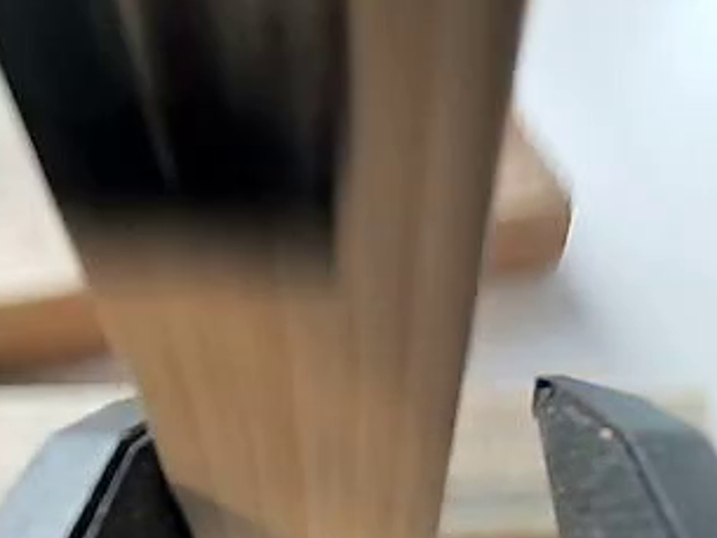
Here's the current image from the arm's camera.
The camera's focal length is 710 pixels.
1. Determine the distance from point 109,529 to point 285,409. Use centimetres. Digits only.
2.0
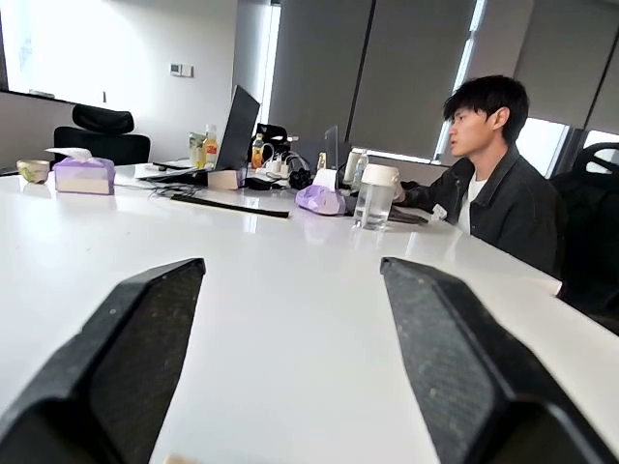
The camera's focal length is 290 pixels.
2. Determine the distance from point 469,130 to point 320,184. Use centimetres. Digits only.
47.5
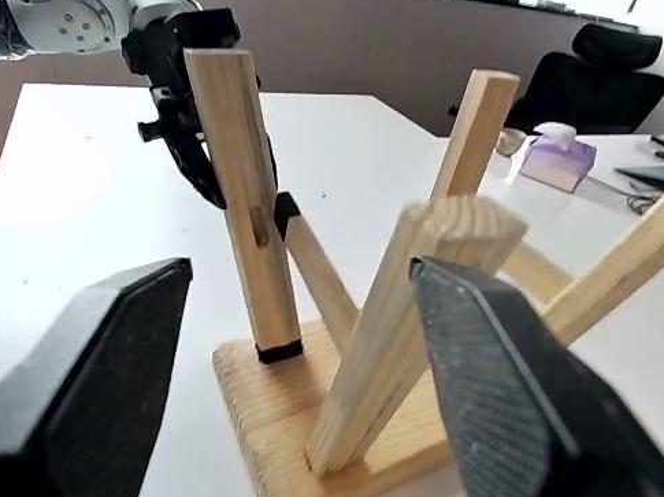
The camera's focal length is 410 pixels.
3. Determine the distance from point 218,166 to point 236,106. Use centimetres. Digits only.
3.6
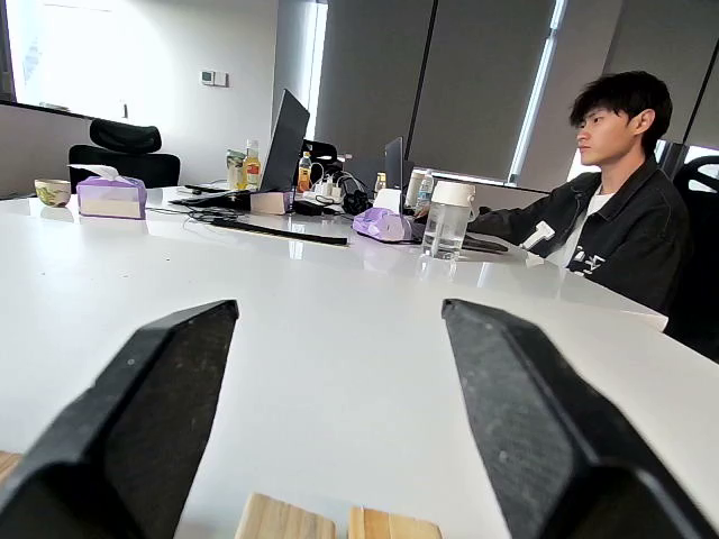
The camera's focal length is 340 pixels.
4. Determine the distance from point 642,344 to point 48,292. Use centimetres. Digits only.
58.7
